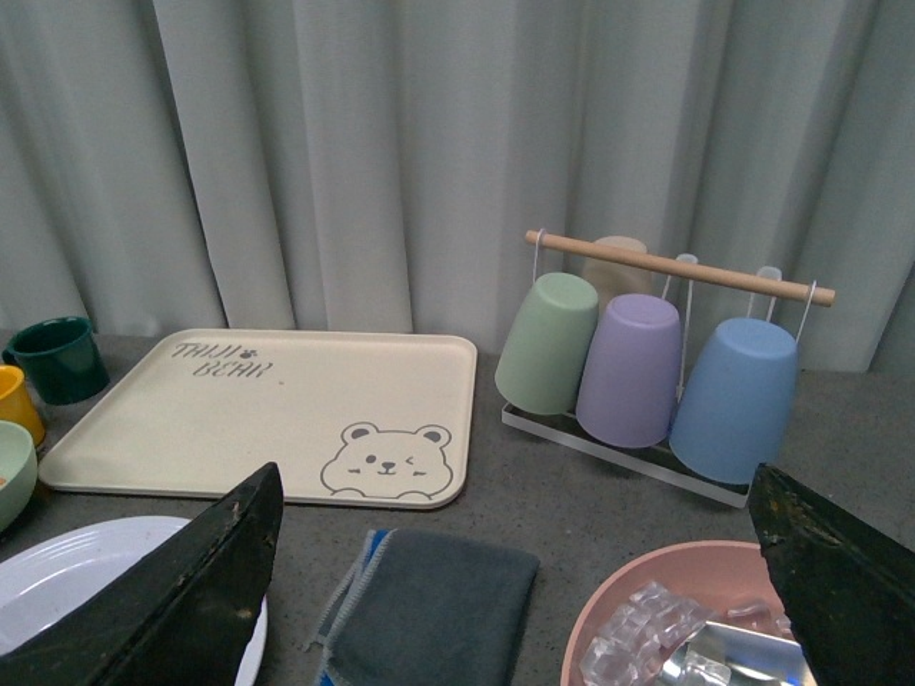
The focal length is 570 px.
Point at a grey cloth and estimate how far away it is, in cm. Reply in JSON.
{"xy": [426, 608], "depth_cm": 37.2}
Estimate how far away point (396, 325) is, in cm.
69.3
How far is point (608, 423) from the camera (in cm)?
45.2
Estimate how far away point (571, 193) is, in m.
0.614
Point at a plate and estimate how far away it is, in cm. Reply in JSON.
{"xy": [52, 578], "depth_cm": 40.4}
